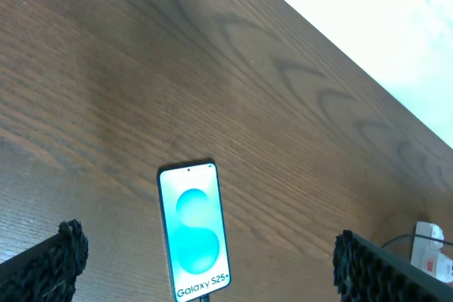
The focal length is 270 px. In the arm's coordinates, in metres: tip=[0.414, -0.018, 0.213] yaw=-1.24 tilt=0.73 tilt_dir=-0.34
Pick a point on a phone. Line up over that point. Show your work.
Phone: at (188, 180)
Going straight down, the gripper lands at: (107, 198)
Error right in the picture ~ 0.088 m
Error up in the picture ~ 0.019 m
Picture right, in the arm's axes = (cos(yaw), sin(yaw)) = (cos(-1.24), sin(-1.24)) = (0.325, -0.946)
Picture up, in the arm's axes = (-sin(yaw), cos(yaw)) = (0.946, 0.325)
Move = error right * picture right + error up * picture up = 0.088 * (0.325, -0.946) + 0.019 * (0.946, 0.325) = (0.047, -0.077) m
New position = tip + move = (0.414, -0.018) + (0.047, -0.077) = (0.461, -0.095) m
Length of the move = sqrt(0.047**2 + (-0.077)**2) = 0.090 m
Already lined up (within 0.02 m)? 0.090 >= 0.02, so no
